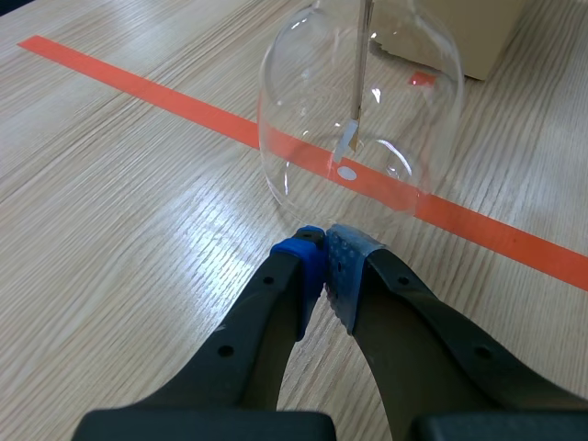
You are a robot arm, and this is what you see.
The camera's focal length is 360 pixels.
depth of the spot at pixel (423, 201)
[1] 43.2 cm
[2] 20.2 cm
[2]
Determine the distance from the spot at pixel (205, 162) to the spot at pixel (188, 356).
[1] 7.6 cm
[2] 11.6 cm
[2]
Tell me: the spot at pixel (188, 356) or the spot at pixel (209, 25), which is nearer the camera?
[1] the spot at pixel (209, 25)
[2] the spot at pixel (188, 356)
[2]
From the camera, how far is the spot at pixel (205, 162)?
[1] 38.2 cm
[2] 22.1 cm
[2]
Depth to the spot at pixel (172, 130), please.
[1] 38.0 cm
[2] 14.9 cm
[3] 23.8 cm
[3]
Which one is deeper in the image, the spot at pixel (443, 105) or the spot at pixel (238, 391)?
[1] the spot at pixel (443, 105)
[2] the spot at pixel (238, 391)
[1]
